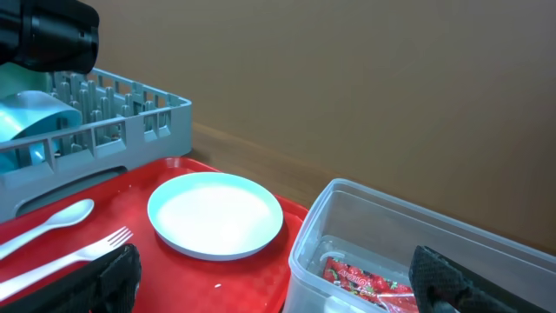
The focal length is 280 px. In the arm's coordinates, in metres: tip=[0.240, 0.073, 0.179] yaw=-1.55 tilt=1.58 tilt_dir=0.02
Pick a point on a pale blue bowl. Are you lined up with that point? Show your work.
Pale blue bowl: pixel (25, 113)
Spot straight below the gripper: below the picture
Offset right in the picture ≈ -0.276 m
Offset up in the picture ≈ 0.237 m
Picture right, in the arm's axes = (cos(yaw), sin(yaw)) = (cos(-1.55), sin(-1.55)) = (0.021, -1.000)
Picture up, in the arm's axes = (-sin(yaw), cos(yaw)) = (1.000, 0.021)
Move = offset right * picture right + offset up * picture up = -0.276 * (0.021, -1.000) + 0.237 * (1.000, 0.021) = (0.231, 0.281) m
New position = tip + move = (0.240, 0.073) + (0.231, 0.281) = (0.471, 0.354) m
Length of the move = sqrt(0.231^2 + 0.281^2) = 0.364 m
Lined up (within 0.02 m)? 0.364 >= 0.02, so no
